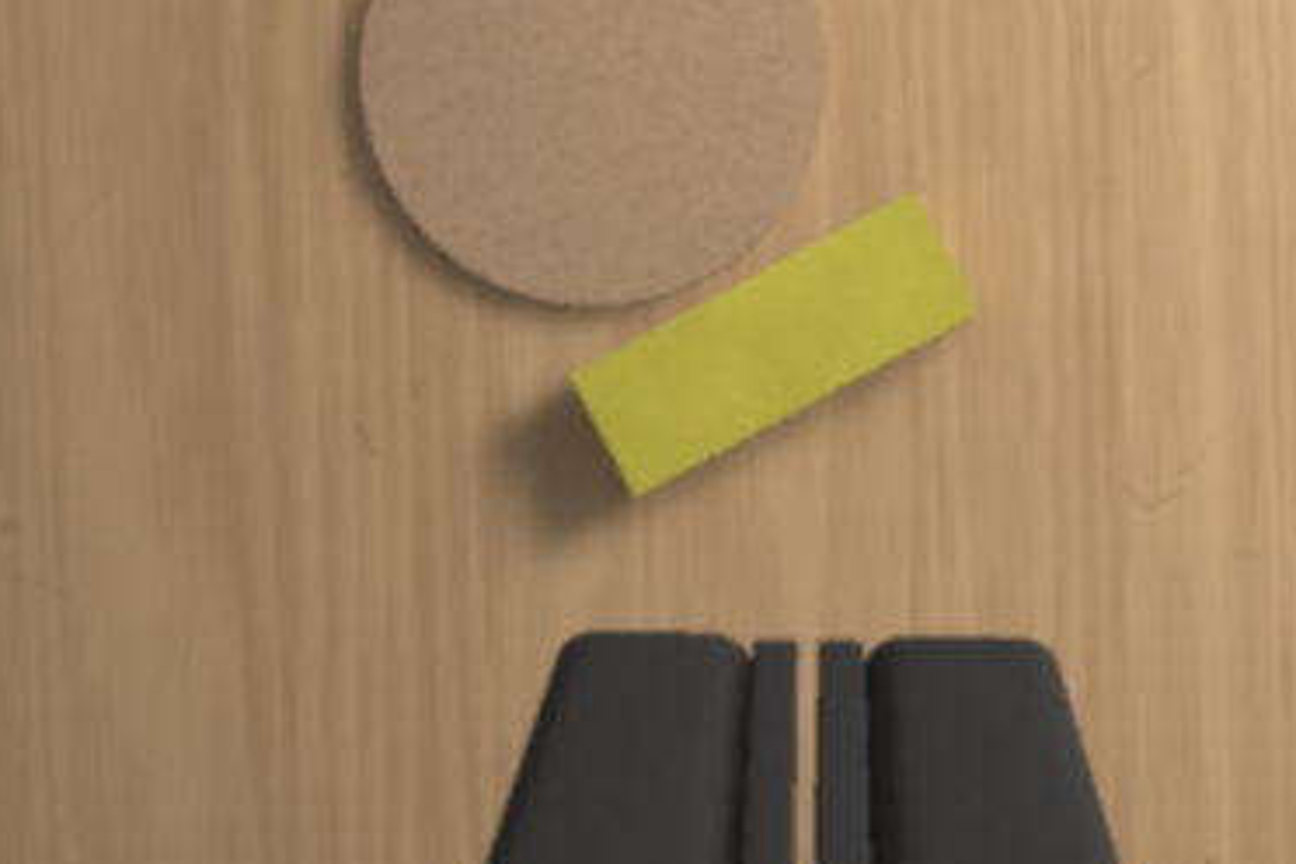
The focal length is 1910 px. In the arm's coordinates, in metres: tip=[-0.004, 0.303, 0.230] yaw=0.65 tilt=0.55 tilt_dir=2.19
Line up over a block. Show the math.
Block: at (775, 343)
Spot straight below the gripper: (779, 547)
Gap right in the image ~ -0.002 m
Gap up in the image ~ 0.042 m
Image right, in the arm's axes = (cos(yaw), sin(yaw)) = (cos(0.65), sin(0.65)) = (0.796, 0.605)
Image up, in the arm's axes = (-sin(yaw), cos(yaw)) = (-0.605, 0.796)
Move = gap right * image right + gap up * image up = -0.002 * (0.796, 0.605) + 0.042 * (-0.605, 0.796) = (-0.027, 0.032) m
New position = tip + move = (-0.004, 0.303) + (-0.027, 0.032) = (-0.031, 0.335) m
Length of the move = sqrt((-0.027)**2 + 0.032**2) = 0.042 m
Lined up to begin with (within 0.02 m)? 0.042 >= 0.02, so no
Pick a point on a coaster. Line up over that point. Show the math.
Coaster: at (594, 71)
Spot straight below the gripper: (779, 547)
Gap right in the image ~ -0.040 m
Gap up in the image ~ 0.098 m
Image right, in the arm's axes = (cos(yaw), sin(yaw)) = (cos(0.65), sin(0.65)) = (0.796, 0.605)
Image up, in the arm's axes = (-sin(yaw), cos(yaw)) = (-0.605, 0.796)
Move = gap right * image right + gap up * image up = -0.040 * (0.796, 0.605) + 0.098 * (-0.605, 0.796) = (-0.091, 0.054) m
New position = tip + move = (-0.004, 0.303) + (-0.091, 0.054) = (-0.095, 0.357) m
Length of the move = sqrt((-0.091)**2 + 0.054**2) = 0.106 m
Lined up to begin with (within 0.02 m)? 0.106 >= 0.02, so no
